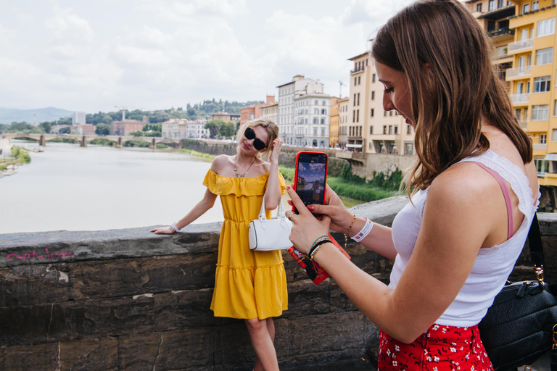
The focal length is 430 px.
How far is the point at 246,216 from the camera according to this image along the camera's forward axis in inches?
70.9

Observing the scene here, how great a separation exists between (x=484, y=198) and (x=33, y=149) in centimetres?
4604

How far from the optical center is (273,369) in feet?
5.50

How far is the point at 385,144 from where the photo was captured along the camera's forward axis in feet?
100

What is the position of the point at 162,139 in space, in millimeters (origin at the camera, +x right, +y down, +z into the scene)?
(-13931, -5511, 51281)

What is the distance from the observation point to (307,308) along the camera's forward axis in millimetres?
1994

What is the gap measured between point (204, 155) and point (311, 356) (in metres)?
26.2

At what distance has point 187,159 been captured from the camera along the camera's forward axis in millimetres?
29484

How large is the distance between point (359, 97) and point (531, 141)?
109 feet

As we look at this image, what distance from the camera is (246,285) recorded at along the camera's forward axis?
5.67ft

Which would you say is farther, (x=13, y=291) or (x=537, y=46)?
(x=537, y=46)

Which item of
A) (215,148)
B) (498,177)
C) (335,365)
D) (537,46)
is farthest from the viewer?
(215,148)

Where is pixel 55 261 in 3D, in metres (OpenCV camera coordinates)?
(-0.86, 0.29, 1.65)

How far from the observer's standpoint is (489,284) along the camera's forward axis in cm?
78

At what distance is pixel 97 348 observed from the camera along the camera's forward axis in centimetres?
173

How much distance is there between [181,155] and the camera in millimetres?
34906

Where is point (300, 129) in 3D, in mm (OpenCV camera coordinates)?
(2144, -5448, 41531)

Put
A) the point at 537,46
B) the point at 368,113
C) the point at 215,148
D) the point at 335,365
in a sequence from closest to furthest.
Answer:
1. the point at 335,365
2. the point at 537,46
3. the point at 215,148
4. the point at 368,113

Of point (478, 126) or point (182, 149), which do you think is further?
point (182, 149)

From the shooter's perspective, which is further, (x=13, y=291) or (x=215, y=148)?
(x=215, y=148)

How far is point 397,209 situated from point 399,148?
27.5 m

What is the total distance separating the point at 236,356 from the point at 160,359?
335mm

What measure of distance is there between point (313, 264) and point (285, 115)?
41.5m
